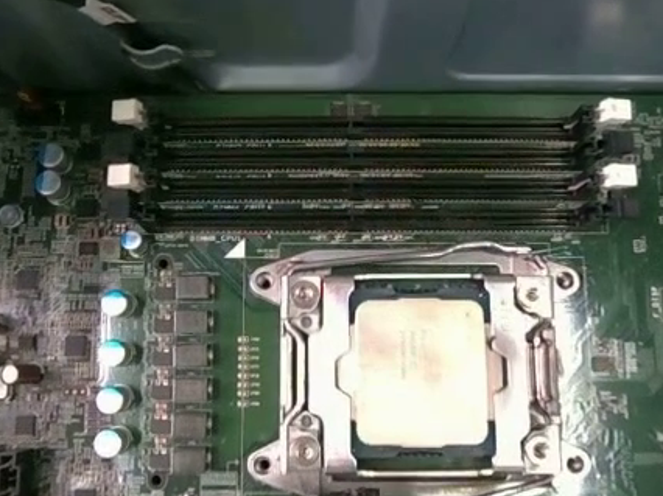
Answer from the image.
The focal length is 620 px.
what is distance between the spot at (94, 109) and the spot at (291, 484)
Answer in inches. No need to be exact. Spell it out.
five inches

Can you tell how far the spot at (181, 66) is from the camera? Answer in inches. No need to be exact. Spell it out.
eight inches

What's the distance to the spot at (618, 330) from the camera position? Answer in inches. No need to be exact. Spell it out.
eight inches

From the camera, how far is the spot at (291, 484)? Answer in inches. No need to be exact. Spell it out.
seven inches

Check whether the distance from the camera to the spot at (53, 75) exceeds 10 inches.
no

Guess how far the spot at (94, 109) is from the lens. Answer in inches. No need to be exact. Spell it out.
eight inches

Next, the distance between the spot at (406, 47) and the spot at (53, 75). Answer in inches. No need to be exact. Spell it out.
four inches

